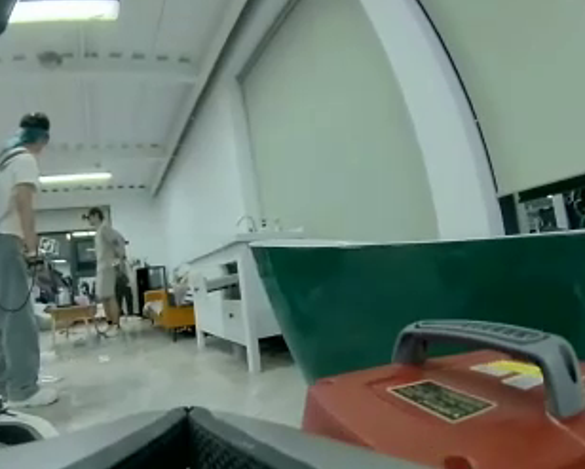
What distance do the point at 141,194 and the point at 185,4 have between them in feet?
10.948

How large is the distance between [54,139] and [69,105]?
859mm

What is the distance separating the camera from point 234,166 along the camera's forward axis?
259.0 centimetres

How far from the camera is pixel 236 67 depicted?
2625mm

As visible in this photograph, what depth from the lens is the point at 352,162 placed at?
176.9 cm

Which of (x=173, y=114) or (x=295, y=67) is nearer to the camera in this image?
(x=295, y=67)

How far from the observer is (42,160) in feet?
10.662

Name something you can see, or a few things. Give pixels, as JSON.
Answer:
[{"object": "vacuum", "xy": [498, 414]}]

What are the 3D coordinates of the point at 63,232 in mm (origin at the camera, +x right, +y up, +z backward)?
(-3794, 134, -3841)

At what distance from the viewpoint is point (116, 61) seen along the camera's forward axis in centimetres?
228.2

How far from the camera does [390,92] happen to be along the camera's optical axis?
1521 millimetres

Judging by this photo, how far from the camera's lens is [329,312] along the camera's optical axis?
0.696 meters

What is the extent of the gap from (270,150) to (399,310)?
6.814 ft

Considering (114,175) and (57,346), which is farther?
(114,175)

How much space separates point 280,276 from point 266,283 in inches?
3.81

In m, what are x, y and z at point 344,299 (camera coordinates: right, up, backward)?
(0.121, -0.143, -0.662)

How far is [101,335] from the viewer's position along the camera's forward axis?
8.980 ft
